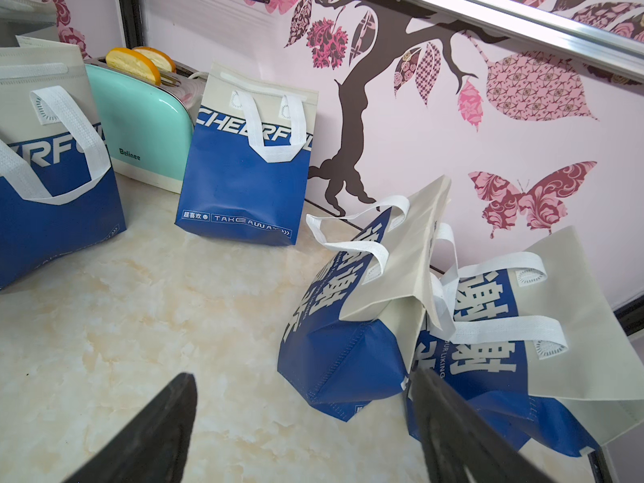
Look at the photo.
[request] how far away is the shut bag at (245, 179) from the camera in this shot
(in millimeters) Digits only.
[reply] 424
[request] Estimate the distance that separates the shut bag at (245, 179) and the spot at pixel (521, 274). (in millimeters) Digits only.
[reply] 397
[request] What's the 3D distance the spot at pixel (236, 310) to the spot at pixel (155, 302)? (in millimeters) Digits only.
[reply] 120
[request] What distance is there between the spot at pixel (72, 83) and the spot at pixel (314, 152)? (in millimeters) Digits only.
[reply] 444
[request] The spot at pixel (314, 152) — depth? (in millimeters) Digits only.
[reply] 642
